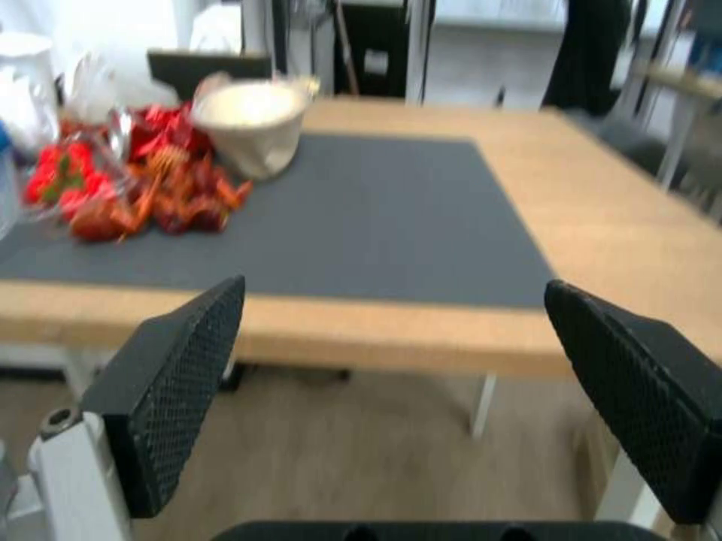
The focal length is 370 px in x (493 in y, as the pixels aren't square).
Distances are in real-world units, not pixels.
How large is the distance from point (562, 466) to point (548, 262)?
93.9 cm

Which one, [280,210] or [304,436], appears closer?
[280,210]

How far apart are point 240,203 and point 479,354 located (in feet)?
0.936

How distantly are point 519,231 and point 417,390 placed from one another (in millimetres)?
919

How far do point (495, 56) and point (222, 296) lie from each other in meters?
2.988

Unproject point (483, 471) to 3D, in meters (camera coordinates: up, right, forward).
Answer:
(-0.430, 0.342, 1.049)

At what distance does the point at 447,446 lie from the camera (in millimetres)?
1098

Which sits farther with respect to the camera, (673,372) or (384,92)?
(384,92)

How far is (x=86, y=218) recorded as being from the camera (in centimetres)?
33.2

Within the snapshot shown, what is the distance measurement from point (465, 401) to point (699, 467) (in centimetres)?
122.5

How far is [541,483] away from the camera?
102.9cm

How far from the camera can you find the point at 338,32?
2481 millimetres

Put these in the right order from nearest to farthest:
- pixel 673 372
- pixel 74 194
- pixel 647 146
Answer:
pixel 673 372 → pixel 74 194 → pixel 647 146

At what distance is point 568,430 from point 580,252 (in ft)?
3.266

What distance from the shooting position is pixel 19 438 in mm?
1035

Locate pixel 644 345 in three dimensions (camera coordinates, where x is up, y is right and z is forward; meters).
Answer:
(-0.012, 0.064, 0.083)

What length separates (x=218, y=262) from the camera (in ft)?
1.101

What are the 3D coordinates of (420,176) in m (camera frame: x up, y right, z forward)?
(0.099, 0.078, 0.507)

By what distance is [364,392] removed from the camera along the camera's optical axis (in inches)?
48.15

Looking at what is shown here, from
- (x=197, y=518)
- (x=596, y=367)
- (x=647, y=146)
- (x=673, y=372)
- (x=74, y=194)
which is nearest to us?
(x=673, y=372)

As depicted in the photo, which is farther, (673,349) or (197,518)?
(197,518)

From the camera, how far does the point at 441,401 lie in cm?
121.9

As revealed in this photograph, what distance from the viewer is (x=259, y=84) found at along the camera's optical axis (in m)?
0.558
